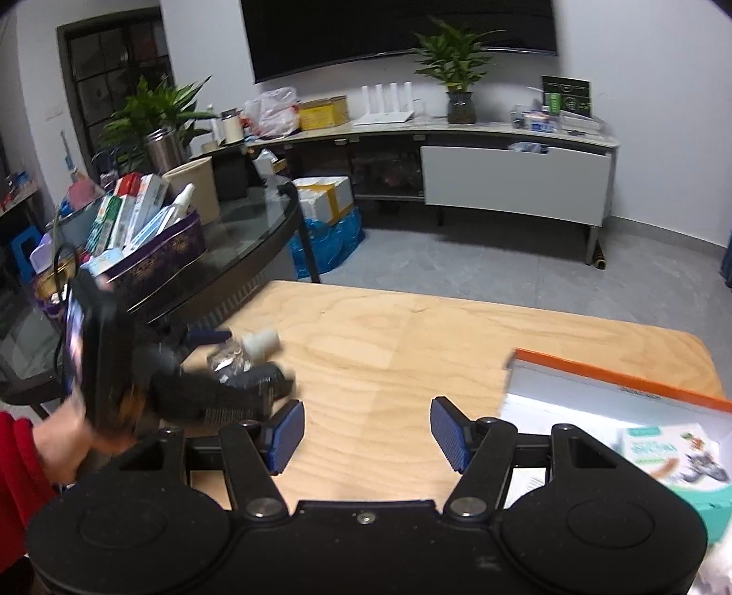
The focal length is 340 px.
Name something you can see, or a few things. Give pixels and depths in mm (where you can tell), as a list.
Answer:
- box [617,378]: 202 mm
- red sleeve [13,467]
- teal-and-white carton [678,467]

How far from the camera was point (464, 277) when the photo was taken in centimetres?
109.1

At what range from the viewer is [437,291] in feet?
3.435

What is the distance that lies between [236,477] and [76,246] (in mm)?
632

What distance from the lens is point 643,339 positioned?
0.281 meters

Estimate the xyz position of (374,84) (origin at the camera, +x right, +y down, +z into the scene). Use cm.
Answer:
(3.6, -93.5, 132.3)

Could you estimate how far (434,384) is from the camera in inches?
11.30

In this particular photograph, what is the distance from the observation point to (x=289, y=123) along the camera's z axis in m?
1.320

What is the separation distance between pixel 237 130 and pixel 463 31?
3.533 feet

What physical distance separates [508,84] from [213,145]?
135.2 centimetres

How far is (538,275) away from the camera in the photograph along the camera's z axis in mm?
1055

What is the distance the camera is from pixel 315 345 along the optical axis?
1.141ft

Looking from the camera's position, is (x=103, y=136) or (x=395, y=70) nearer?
(x=103, y=136)

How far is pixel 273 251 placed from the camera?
1.532ft

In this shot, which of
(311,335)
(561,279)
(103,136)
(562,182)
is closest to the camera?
(311,335)

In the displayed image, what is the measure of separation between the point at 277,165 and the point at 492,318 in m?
1.220

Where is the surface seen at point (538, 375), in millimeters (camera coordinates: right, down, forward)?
(131, 58, 238)

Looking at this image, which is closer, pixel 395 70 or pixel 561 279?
pixel 561 279
